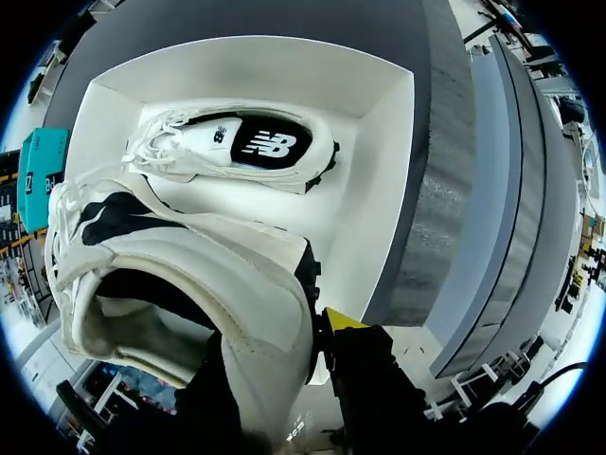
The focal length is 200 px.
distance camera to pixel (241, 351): 6.4 cm
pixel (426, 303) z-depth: 31.1 cm
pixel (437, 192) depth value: 26.4 cm
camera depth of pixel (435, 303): 31.3 cm
